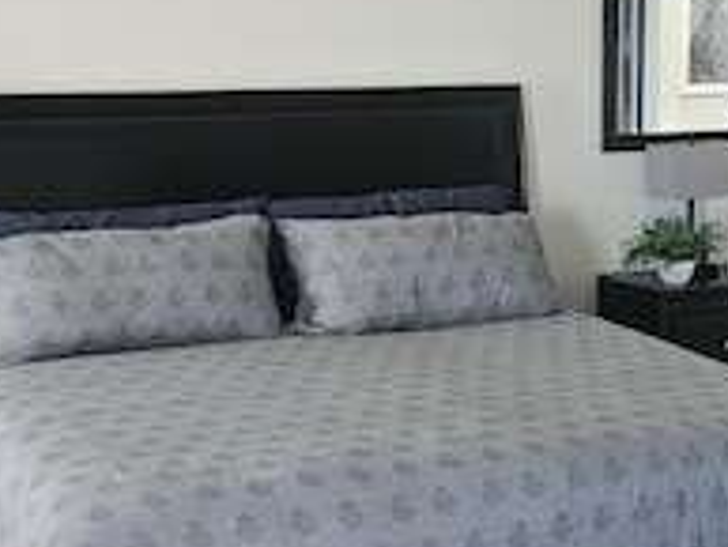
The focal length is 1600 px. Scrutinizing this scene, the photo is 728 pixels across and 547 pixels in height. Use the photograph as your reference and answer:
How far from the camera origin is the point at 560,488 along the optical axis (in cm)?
335

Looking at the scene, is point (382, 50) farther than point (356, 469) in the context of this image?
Yes

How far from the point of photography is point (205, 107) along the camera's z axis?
16.6 ft

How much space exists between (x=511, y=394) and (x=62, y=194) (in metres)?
1.68

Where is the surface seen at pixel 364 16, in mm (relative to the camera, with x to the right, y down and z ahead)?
(9, -836, 5283)

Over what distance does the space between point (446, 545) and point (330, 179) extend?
2146mm

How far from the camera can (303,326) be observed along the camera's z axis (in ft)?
15.7

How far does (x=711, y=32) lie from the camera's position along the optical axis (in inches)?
228

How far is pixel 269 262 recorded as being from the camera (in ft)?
16.0

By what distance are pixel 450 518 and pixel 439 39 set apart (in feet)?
8.20

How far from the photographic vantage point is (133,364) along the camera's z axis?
429cm

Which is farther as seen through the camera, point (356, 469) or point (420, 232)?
point (420, 232)

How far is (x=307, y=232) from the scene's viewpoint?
16.0 ft

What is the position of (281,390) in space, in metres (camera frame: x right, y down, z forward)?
(-0.20, 0.29, 3.94)

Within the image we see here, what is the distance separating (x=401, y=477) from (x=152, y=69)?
2167mm

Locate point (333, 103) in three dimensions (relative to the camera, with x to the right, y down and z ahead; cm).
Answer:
(-9, -55, 523)

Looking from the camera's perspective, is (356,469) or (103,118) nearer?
(356,469)

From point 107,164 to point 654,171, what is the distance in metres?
1.91

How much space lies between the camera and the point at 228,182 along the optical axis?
508 cm

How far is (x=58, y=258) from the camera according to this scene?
14.7ft

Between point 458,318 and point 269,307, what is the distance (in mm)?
572
